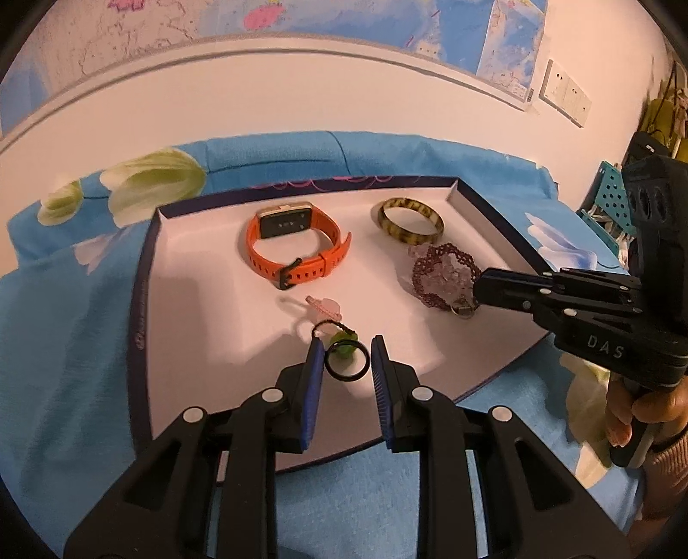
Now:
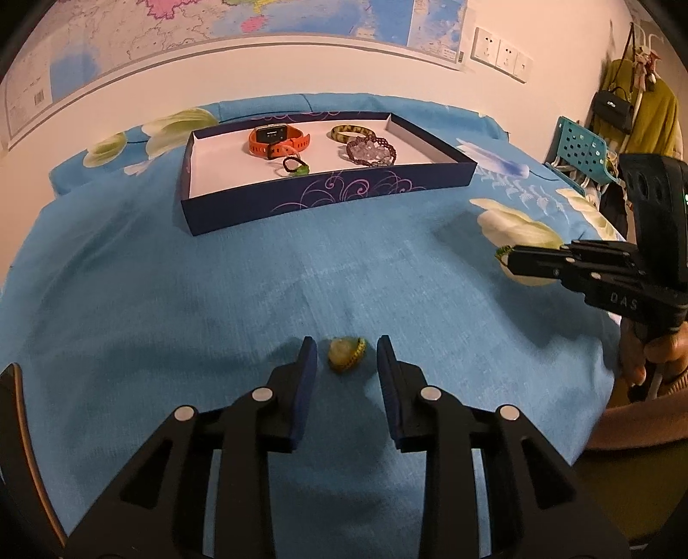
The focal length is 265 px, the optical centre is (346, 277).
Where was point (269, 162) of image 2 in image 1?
[282, 299]
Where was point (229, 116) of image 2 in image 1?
[221, 164]
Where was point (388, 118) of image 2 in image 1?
[453, 186]
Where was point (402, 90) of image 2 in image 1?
[461, 133]
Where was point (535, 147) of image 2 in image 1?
[576, 194]
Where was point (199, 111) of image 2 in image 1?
[177, 154]
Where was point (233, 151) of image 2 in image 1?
[222, 252]
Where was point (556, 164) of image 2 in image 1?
[592, 213]
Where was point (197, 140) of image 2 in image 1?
[166, 221]
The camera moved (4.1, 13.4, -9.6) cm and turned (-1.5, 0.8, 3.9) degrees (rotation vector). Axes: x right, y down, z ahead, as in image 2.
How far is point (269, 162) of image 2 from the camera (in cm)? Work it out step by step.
Match in image 1: (282, 299)
Lens distortion: too large to triangulate
Estimated depth ≈ 25.5 cm
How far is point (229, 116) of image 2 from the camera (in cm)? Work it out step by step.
Match in image 1: (221, 164)
Lens distortion: too large to triangulate
Estimated depth ≈ 31.9 cm
